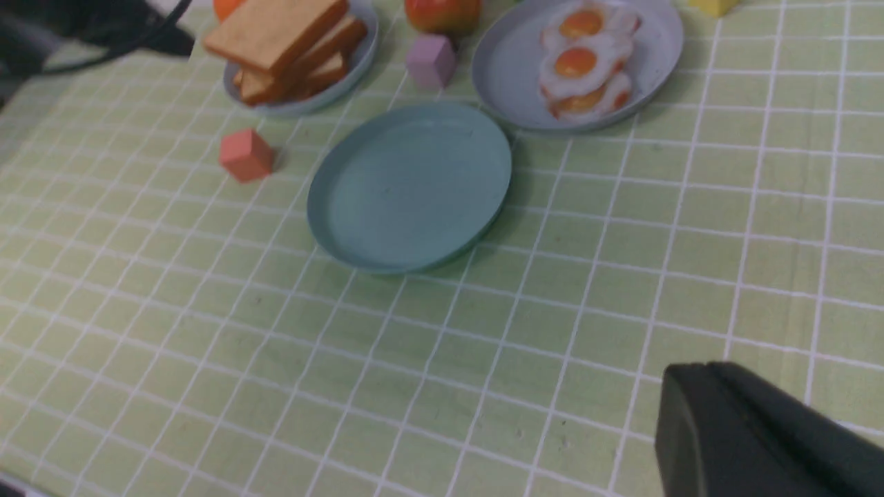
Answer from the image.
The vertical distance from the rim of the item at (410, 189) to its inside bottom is 13mm.
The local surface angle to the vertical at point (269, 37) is 89°.
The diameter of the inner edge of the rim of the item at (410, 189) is 176mm.
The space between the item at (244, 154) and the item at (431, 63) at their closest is 158mm.
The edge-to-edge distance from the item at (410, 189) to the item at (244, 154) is 68mm.
